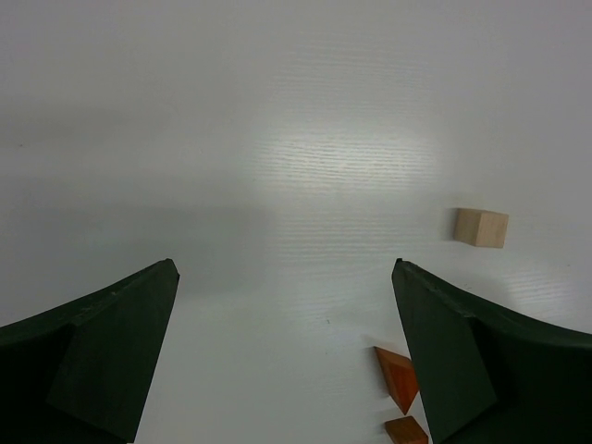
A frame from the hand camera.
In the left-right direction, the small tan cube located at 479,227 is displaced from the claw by 159 millimetres to the right.
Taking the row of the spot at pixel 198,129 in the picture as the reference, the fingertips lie below it.
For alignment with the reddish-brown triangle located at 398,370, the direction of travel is right.
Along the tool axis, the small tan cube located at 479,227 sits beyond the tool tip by 109 millimetres.
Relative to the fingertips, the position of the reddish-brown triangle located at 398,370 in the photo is lower.
